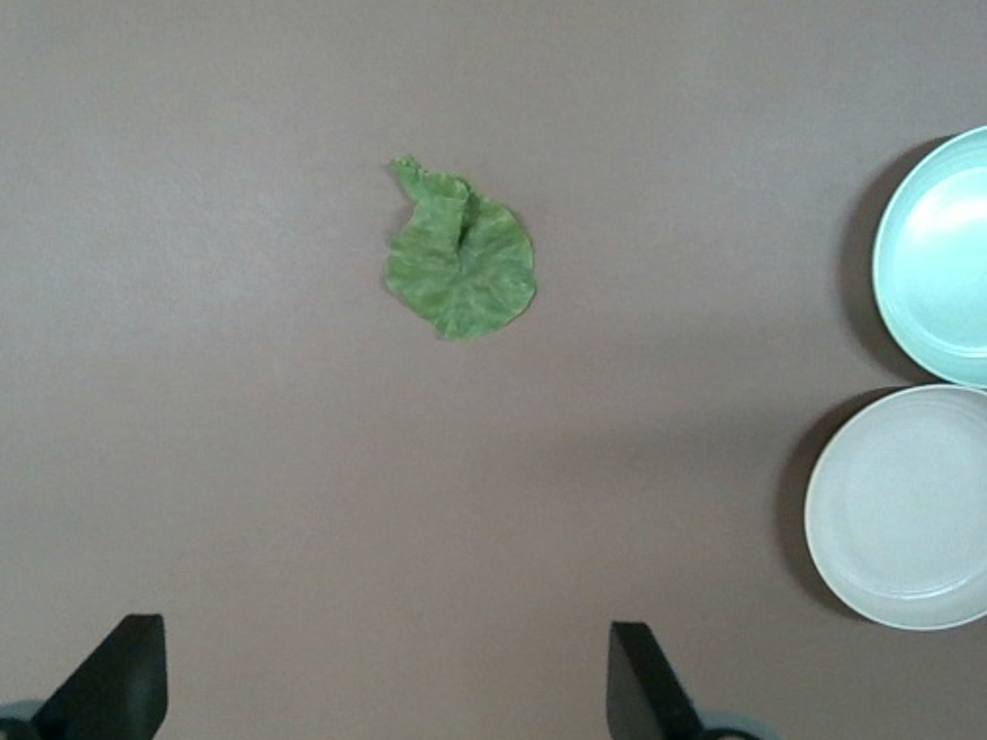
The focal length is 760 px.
Wrist camera view: which way, up or down, to aim the gripper at the leaf at 461,257?
Answer:
Up.
The leaf at 461,257, left or right of the fingertips, and how much, in cm?
Answer:
Right: 2.9 cm.
Along the tool's pointing axis, how far past the tip is the leaf at 461,257, in cm?
Answer:
42.5 cm.
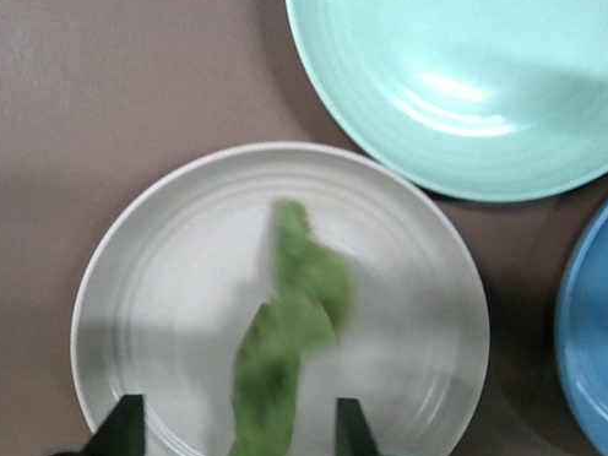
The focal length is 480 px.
Wrist camera view: which way, up or down, to aim the gripper at the pale mint-green plate at 495,76?
Answer:
Up.
The pale mint-green plate at 495,76, left or right of the fingertips, and how much, in cm?
Answer:
Right: 11.6 cm.
Along the tool's pointing axis, how far past the tip is the pale mint-green plate at 495,76, in cm?
Answer:
7.0 cm.
